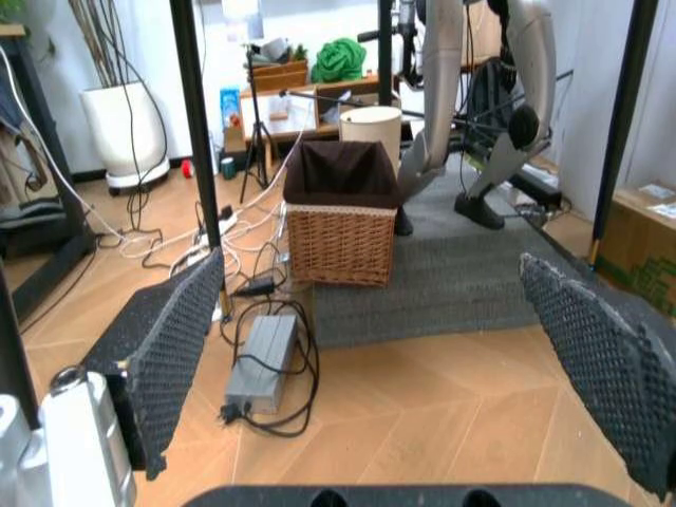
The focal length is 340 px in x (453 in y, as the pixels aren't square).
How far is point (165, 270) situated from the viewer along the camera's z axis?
1.443 metres

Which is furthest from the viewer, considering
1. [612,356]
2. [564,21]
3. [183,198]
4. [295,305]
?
[183,198]

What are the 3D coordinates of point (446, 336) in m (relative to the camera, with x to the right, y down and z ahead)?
(0.327, 0.187, 1.011)

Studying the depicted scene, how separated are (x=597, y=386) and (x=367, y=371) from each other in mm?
874

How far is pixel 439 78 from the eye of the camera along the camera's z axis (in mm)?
930

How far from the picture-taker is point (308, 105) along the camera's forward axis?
7.162 ft

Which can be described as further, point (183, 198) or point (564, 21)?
point (183, 198)

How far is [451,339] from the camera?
0.999 m

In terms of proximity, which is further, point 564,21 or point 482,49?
point 482,49

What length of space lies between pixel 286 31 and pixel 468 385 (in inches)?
84.02

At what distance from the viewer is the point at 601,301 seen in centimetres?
9.1

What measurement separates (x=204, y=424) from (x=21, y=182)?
172.5 centimetres

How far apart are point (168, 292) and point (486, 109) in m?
2.353

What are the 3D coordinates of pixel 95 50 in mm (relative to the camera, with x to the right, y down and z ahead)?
(-1451, -910, 2032)

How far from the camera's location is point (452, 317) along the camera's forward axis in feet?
3.266

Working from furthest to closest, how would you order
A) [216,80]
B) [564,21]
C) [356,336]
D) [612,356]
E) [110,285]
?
[216,80], [564,21], [110,285], [356,336], [612,356]

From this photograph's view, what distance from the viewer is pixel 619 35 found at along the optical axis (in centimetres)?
128.6

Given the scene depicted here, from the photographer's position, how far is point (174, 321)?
0.085 meters

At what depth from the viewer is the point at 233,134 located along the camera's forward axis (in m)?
2.313

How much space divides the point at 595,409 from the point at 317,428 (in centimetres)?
78.6

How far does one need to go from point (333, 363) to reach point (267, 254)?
62.1 centimetres

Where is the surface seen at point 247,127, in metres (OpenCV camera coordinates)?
(-0.588, -0.623, 2.268)

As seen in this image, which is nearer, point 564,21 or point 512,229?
point 512,229
